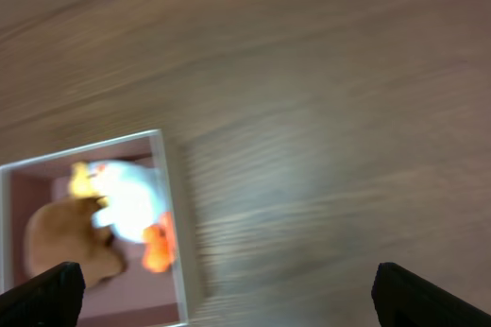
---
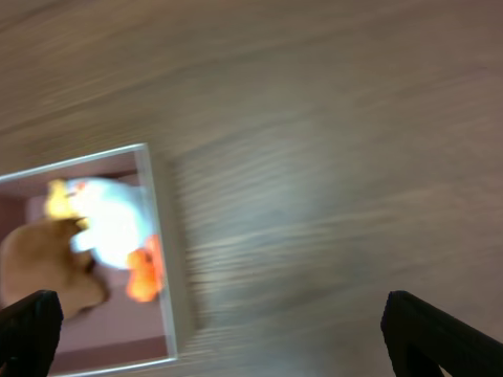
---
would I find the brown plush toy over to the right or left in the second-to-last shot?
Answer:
left
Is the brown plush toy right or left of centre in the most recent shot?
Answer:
left
